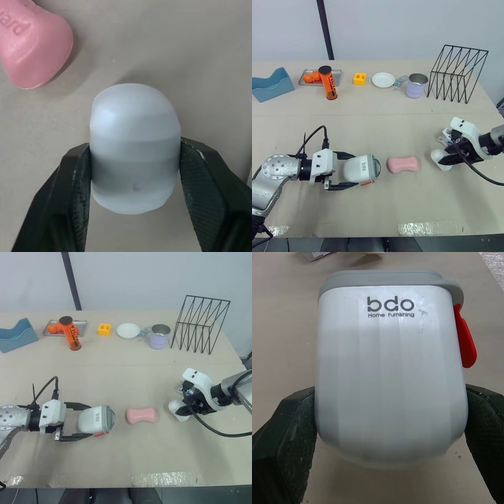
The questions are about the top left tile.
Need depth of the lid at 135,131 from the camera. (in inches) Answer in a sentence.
From the lens, the lid at 135,131 is about 3.3in away.
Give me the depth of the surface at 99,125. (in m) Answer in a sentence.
From where the picture was taken, the surface at 99,125 is about 0.091m away.
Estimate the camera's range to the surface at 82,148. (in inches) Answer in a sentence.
The surface at 82,148 sits 3.6in from the camera.
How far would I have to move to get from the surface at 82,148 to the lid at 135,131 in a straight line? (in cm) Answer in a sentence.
distance from the surface at 82,148 to the lid at 135,131 is roughly 2.6cm
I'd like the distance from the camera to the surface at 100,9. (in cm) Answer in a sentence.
Along the camera's viewing axis, the surface at 100,9 is 12.0cm out.
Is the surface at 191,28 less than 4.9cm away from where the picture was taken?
no
